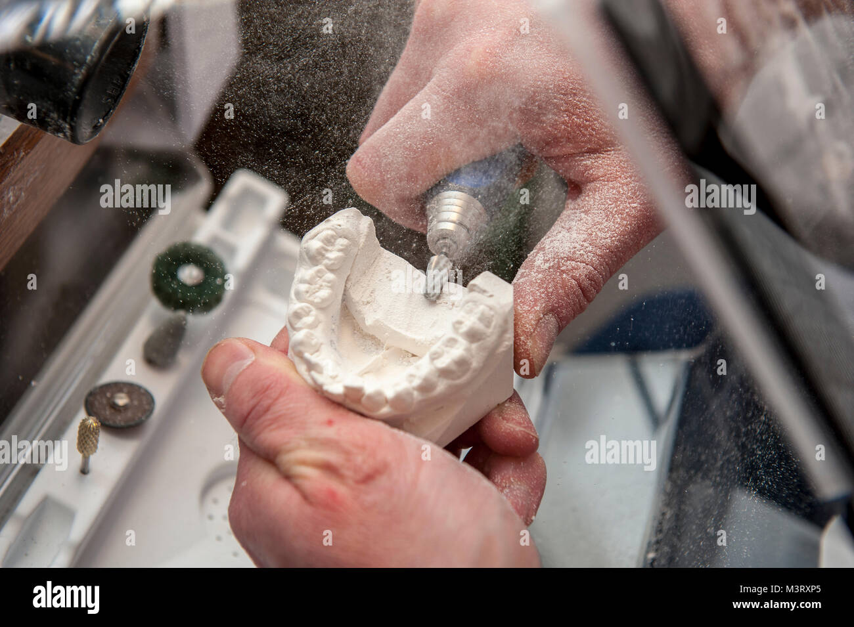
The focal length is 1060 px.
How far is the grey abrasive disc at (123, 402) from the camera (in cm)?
35.9
